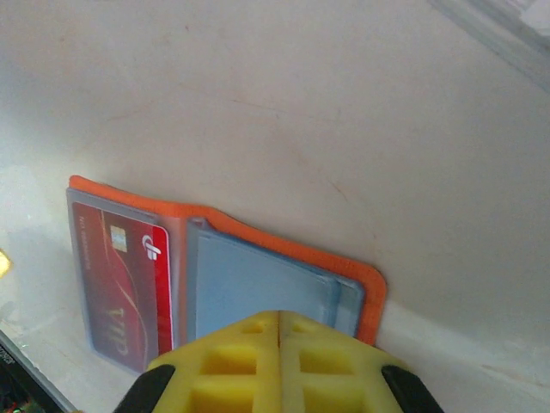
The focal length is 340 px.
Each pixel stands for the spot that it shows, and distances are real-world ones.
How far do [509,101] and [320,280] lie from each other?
0.226ft

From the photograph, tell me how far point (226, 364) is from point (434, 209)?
0.064 m

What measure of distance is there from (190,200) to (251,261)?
0.122 ft

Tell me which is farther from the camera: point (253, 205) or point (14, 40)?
point (14, 40)

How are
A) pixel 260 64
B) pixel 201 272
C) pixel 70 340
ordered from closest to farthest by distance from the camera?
pixel 260 64 < pixel 201 272 < pixel 70 340

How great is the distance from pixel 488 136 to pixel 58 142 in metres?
0.198

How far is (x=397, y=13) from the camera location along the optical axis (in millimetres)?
80

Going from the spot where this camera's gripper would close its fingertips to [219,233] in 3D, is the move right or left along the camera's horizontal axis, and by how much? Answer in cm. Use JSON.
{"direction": "left", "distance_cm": 2.2}

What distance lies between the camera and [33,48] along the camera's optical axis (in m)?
0.171

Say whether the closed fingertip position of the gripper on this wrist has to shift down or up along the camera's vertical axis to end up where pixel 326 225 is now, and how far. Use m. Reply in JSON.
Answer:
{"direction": "up", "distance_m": 0.028}

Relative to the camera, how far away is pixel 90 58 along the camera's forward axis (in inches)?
5.82

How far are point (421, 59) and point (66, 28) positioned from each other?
0.154m

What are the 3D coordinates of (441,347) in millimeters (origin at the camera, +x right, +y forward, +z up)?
(48, 96, -40)

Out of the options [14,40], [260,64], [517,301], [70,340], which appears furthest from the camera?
[70,340]

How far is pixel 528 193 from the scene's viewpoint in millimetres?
76

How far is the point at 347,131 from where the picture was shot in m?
0.095

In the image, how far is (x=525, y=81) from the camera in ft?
0.233

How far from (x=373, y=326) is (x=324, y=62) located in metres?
0.080

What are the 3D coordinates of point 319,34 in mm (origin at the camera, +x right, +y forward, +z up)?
(13, 92, 47)

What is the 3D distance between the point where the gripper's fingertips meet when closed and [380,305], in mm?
32

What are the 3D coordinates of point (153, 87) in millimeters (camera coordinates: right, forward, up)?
(-47, 131, 47)

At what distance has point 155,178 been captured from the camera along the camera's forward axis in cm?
14.5

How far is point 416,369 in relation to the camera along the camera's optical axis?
0.335 feet

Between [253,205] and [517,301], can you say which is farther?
[253,205]

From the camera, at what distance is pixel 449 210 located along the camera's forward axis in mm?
86

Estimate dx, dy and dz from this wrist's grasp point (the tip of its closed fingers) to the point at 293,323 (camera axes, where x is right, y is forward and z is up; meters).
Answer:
(0.004, -0.011, 0.005)

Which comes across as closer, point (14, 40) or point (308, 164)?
point (308, 164)
